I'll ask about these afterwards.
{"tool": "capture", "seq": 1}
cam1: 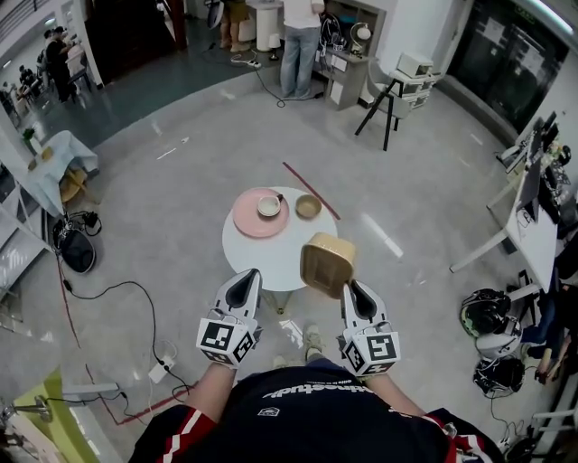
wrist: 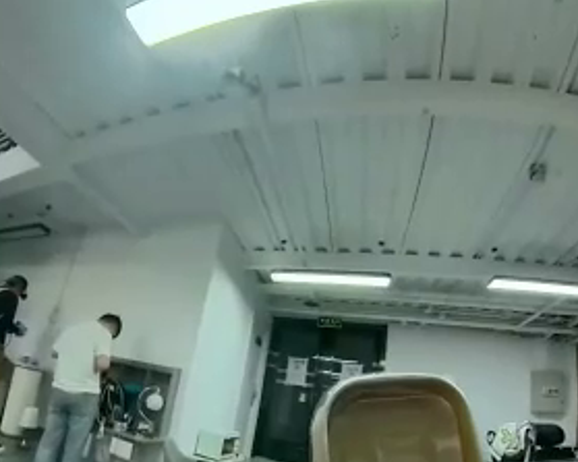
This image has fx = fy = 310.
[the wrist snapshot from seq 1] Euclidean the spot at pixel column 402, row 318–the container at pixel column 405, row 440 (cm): 486
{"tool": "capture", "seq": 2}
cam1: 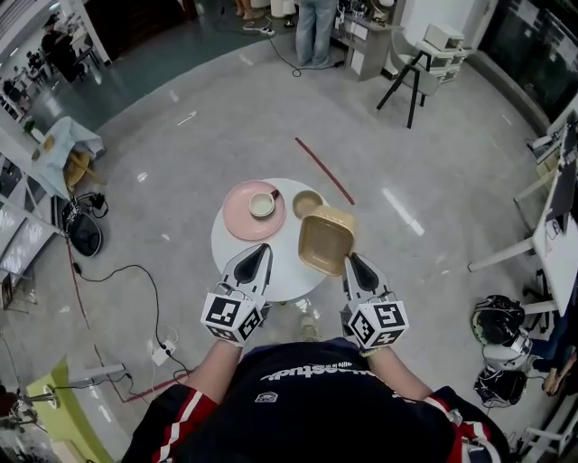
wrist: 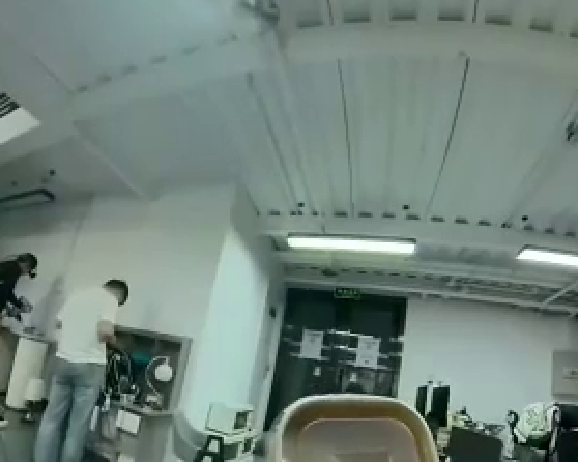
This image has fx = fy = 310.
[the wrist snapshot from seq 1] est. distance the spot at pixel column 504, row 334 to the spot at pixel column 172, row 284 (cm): 519
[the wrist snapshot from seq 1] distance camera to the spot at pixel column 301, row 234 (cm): 345
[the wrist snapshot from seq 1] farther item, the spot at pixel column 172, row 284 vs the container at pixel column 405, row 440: spot at pixel column 172, row 284
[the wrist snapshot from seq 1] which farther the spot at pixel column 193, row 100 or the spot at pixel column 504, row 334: spot at pixel column 504, row 334
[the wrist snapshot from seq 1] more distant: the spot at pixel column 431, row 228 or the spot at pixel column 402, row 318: spot at pixel column 402, row 318
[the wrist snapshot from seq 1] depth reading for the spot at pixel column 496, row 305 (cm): 401
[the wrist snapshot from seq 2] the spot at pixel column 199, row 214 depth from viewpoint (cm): 300
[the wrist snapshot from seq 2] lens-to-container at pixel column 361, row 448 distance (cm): 20
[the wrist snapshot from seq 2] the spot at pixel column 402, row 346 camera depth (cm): 458
